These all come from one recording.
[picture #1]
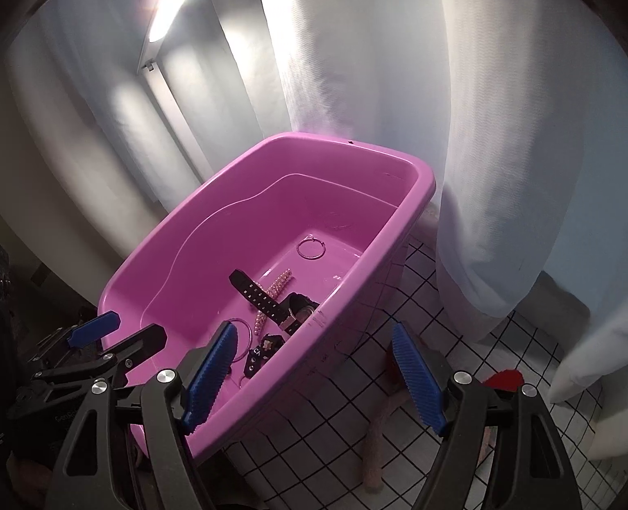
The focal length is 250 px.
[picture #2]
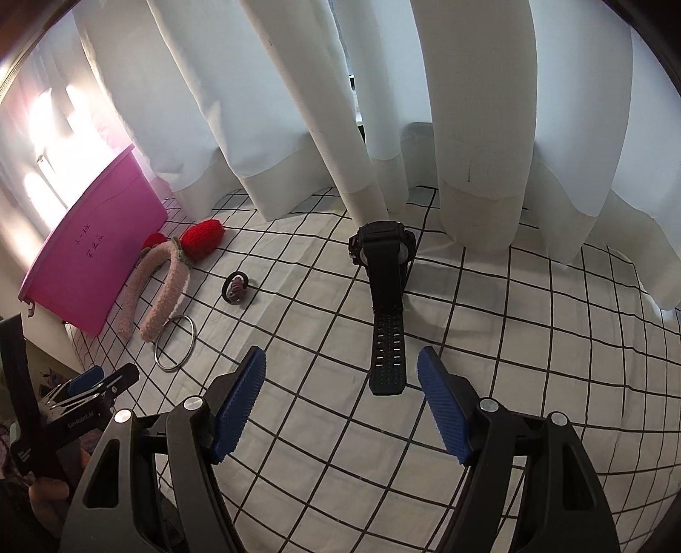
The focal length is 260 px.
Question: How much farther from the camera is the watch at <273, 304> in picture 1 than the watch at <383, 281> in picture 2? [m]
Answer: 0.094 metres.

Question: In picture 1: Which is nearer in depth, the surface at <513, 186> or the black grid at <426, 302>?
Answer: The surface at <513, 186>.

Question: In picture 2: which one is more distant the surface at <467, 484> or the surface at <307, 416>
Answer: The surface at <307, 416>.

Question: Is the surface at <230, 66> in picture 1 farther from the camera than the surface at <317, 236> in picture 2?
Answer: Yes.

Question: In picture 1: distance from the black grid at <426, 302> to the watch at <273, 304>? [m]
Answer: 0.209 metres.

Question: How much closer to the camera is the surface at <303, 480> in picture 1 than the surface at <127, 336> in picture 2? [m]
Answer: 0.064 metres.

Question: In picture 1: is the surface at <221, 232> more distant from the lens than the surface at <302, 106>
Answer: Yes.

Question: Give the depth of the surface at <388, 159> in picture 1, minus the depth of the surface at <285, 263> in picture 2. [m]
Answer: -0.045 metres.

